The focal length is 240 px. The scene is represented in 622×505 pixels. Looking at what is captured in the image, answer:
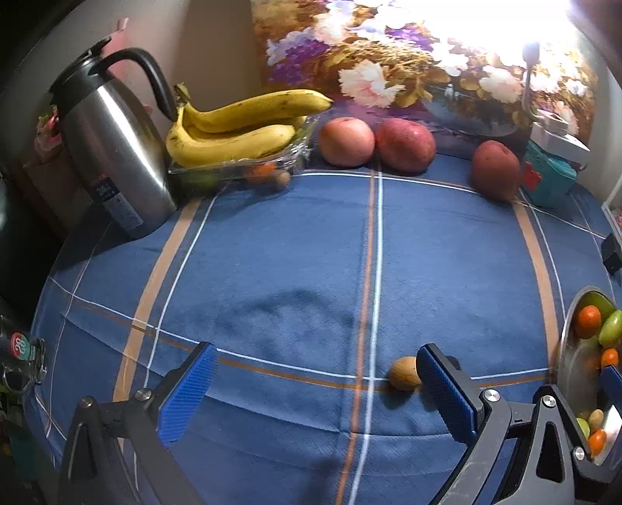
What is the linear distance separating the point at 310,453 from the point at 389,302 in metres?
0.14

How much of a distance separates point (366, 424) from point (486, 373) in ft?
0.35

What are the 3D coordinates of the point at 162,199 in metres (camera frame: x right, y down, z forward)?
(-0.199, -0.098, 0.256)

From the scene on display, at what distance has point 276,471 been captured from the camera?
13.0 centimetres

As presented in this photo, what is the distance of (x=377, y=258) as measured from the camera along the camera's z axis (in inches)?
8.34

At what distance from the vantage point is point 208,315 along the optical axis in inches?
7.85

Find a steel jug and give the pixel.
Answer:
(113, 155)

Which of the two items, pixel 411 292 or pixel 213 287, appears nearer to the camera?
pixel 411 292

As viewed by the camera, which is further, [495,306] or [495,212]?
[495,212]

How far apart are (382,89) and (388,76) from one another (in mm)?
22

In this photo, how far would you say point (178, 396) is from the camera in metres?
0.07

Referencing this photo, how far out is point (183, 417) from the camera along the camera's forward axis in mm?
68

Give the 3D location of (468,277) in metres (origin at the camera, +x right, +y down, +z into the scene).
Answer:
(0.145, 0.004, 0.191)

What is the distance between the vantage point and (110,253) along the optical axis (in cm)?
26.0

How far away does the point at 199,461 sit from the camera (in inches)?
5.22

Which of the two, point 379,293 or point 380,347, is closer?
point 380,347

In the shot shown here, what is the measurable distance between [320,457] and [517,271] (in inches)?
10.11

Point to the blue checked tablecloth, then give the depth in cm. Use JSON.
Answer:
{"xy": [271, 248], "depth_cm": 22.8}

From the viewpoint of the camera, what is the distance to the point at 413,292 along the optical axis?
7.54 inches
